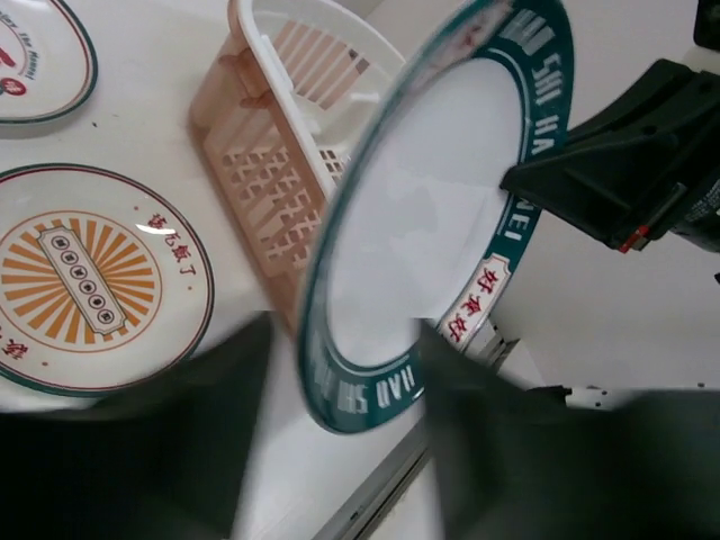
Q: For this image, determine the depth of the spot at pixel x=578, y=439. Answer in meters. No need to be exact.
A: ~0.04 m
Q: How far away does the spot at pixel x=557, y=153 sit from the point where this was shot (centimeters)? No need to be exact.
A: ~24 cm
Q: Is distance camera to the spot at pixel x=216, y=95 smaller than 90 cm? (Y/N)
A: Y
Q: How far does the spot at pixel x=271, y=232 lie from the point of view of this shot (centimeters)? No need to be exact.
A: ~45 cm
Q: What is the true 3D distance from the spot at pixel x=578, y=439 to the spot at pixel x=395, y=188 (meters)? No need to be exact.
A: ~0.16 m
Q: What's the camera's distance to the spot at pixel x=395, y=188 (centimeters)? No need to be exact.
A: ~19 cm
